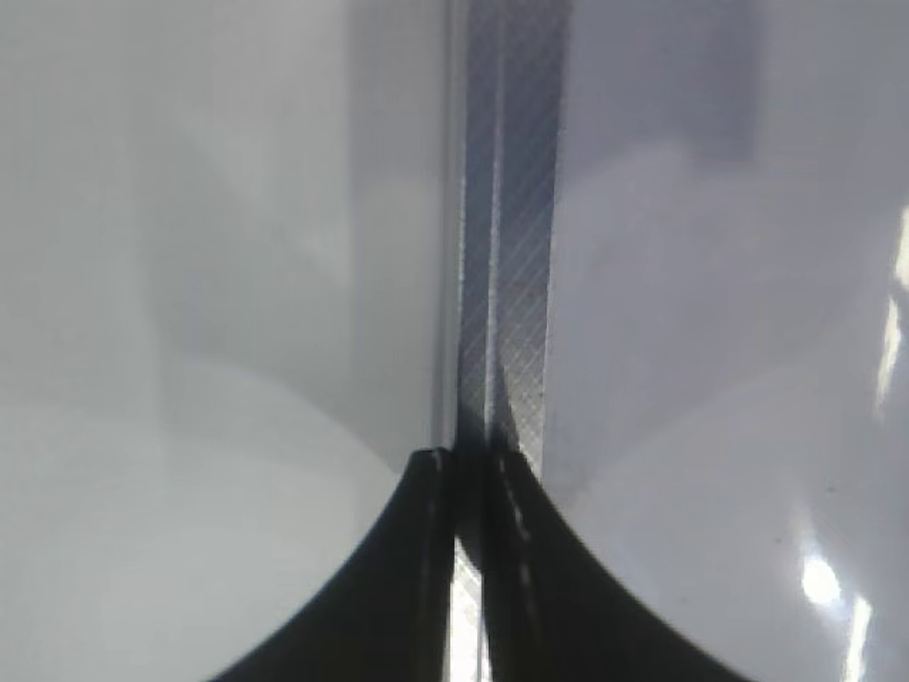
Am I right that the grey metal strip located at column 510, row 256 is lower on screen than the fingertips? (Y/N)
N
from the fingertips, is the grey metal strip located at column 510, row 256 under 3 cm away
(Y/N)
N
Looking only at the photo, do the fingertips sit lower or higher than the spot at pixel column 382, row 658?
higher
